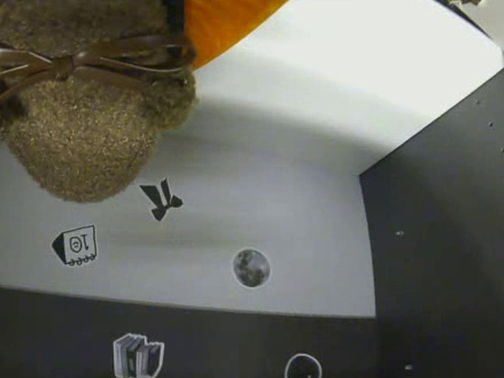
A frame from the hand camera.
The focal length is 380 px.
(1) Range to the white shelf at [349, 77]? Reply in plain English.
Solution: It's 32.3 cm away.
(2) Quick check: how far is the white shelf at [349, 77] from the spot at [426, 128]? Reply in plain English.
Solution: Looks like 12.2 cm.
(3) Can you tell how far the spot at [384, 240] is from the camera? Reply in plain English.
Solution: Close to 41.4 cm.
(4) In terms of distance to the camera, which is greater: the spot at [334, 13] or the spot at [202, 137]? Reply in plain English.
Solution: The spot at [202, 137] is the farther one.
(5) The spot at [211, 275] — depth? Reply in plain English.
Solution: Roughly 33.5 cm.
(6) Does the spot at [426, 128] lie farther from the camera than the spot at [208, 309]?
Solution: Yes
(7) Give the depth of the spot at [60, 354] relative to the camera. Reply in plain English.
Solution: Looks like 24.5 cm.
